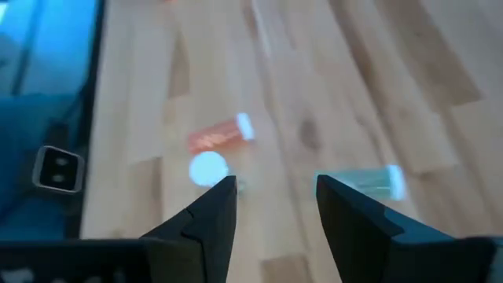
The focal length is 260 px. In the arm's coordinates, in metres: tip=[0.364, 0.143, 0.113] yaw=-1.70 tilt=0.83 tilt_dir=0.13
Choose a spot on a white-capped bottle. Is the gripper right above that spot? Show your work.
White-capped bottle: pixel (208, 168)
Going straight down, the gripper lands at: (307, 222)
Gap right in the picture ≈ -0.064 m
Gap up in the picture ≈ 0.032 m
Picture right, in the arm's axes = (cos(yaw), sin(yaw)) = (cos(-1.70), sin(-1.70)) = (-0.129, -0.992)
Picture up, in the arm's axes = (-sin(yaw), cos(yaw)) = (0.992, -0.129)
Move = gap right × picture right + gap up × picture up = -0.064 × (-0.129, -0.992) + 0.032 × (0.992, -0.129) = (0.040, 0.059) m
Target = tip + move = (0.364, 0.143) + (0.040, 0.059) = (0.404, 0.202) m
Distance to move = √(0.040² + 0.059²) = 0.071 m
Lined up (within 0.02 m)? 0.071 ≥ 0.02, so no
